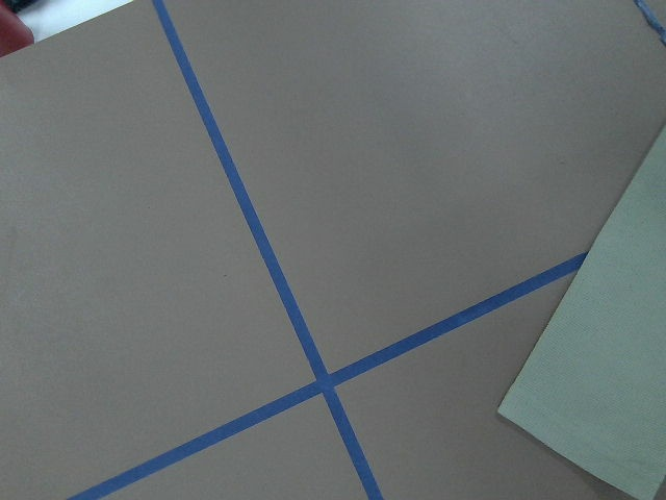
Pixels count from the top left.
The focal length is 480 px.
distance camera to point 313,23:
44.6 centimeters
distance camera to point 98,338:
39.0 centimeters
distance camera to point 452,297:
38.6 centimeters
